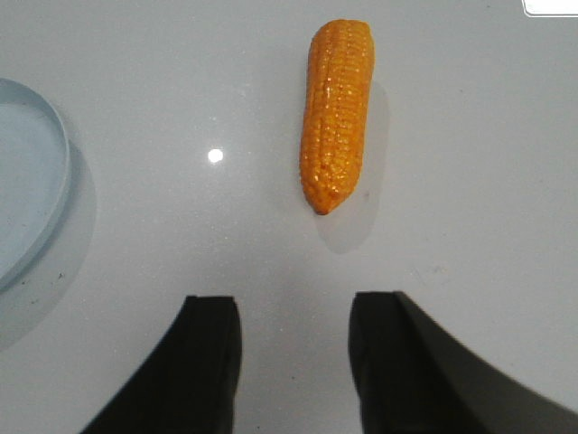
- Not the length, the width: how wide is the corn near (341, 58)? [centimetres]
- 3.7 centimetres
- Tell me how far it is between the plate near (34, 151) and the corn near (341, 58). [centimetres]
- 22.4 centimetres
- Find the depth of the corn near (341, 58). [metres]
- 0.279 metres
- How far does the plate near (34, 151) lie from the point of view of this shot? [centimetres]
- 32.0 centimetres
